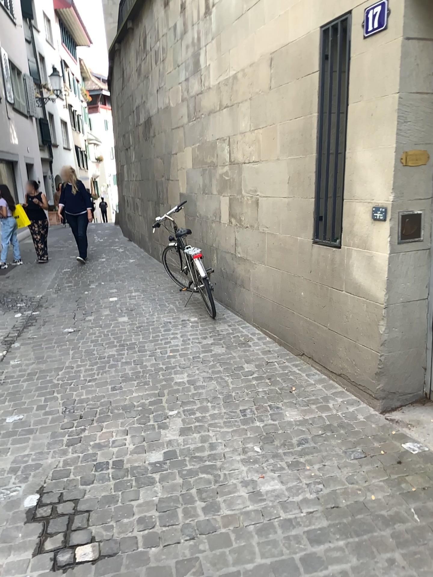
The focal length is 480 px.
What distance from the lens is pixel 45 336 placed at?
473 cm

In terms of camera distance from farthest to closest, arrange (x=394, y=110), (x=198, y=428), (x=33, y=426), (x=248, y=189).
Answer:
(x=248, y=189), (x=33, y=426), (x=198, y=428), (x=394, y=110)

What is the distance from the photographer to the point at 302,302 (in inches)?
145

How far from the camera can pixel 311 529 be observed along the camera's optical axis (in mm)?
2004

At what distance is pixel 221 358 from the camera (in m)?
3.86

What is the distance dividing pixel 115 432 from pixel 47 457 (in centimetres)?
40

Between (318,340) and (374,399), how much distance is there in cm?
68

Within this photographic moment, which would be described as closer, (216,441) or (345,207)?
(216,441)

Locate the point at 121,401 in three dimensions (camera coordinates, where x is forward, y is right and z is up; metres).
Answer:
(3.28, -0.64, -0.82)

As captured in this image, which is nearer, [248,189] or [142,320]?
[248,189]

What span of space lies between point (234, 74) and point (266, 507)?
379cm

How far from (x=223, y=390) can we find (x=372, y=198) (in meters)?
1.60

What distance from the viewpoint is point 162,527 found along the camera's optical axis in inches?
82.4

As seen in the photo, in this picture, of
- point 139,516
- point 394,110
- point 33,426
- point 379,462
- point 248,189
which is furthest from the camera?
point 248,189

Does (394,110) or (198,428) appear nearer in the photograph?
(394,110)

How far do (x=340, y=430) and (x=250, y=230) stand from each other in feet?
7.23

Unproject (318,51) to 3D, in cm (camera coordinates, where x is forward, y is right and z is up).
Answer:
(324, 69, 156)

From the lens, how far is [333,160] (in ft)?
11.0

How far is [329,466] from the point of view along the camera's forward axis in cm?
241

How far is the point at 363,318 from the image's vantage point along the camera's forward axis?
118 inches

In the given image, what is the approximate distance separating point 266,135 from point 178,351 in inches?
76.6

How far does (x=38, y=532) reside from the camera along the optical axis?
6.99ft

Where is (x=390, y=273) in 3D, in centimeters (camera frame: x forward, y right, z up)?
(279, 102, 5)
